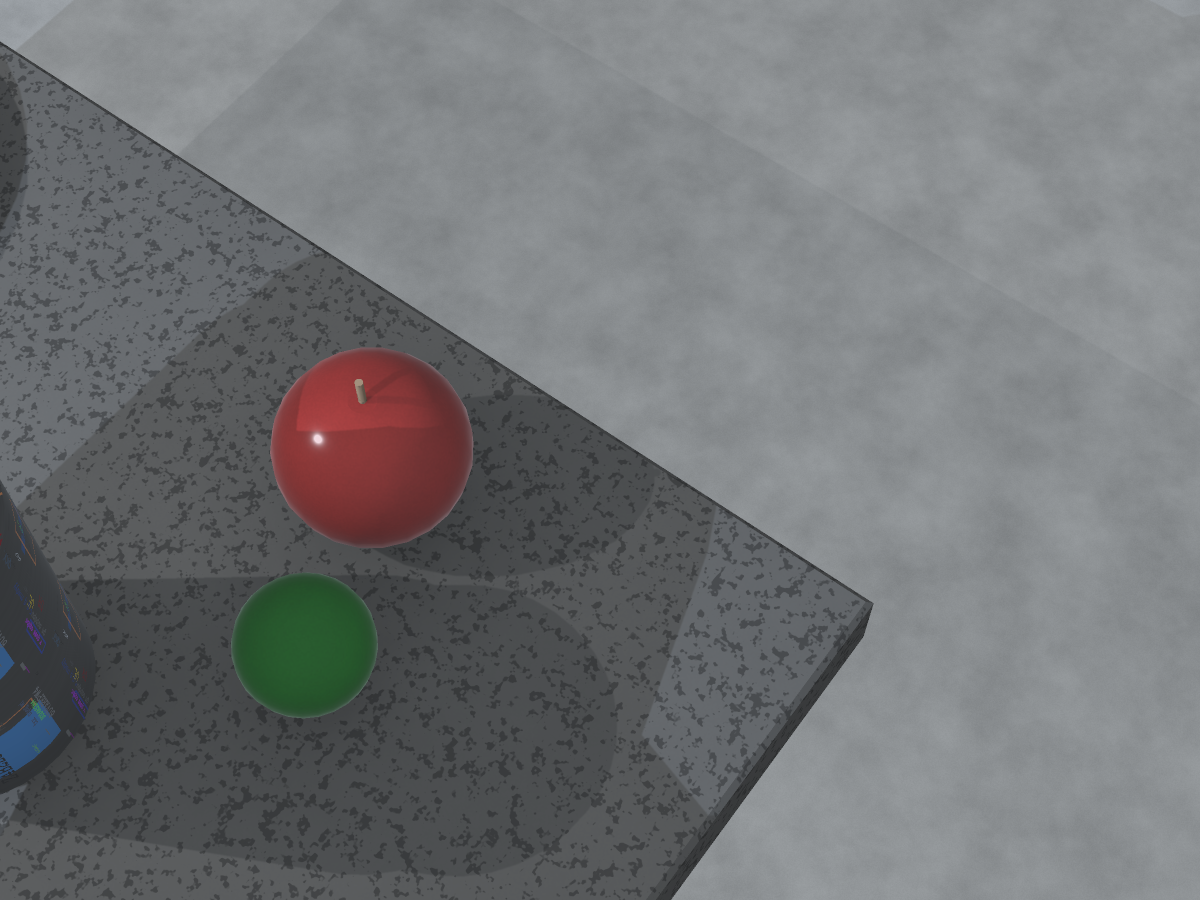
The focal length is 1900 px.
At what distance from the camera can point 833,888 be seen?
127.9 cm

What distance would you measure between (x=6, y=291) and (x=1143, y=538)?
38.57 inches

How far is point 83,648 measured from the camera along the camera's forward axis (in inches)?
22.04

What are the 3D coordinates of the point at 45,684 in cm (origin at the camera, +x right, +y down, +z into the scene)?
(-15.5, 6.6, 53.1)

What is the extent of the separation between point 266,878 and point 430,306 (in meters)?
0.989

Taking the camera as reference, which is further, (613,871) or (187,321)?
(187,321)

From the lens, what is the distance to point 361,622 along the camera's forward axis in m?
0.551

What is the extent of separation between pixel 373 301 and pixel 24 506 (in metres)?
0.133

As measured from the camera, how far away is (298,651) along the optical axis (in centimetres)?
53.9

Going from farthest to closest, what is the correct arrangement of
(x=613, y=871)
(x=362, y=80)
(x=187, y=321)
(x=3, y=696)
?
(x=362, y=80) → (x=187, y=321) → (x=613, y=871) → (x=3, y=696)

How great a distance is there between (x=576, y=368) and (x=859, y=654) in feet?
1.037

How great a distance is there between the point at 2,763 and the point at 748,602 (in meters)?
0.226

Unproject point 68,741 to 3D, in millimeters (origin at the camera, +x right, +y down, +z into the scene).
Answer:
(-157, 86, 560)

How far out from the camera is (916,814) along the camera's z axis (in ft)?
4.278

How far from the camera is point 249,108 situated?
1.604 m

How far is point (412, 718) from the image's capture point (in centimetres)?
57.2

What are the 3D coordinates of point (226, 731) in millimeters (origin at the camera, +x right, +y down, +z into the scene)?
(-112, 85, 570)

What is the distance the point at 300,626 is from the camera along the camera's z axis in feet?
1.772

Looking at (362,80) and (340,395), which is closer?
(340,395)

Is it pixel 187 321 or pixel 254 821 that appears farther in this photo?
pixel 187 321

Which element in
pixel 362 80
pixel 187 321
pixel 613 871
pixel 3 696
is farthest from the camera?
pixel 362 80

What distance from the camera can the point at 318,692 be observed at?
544mm
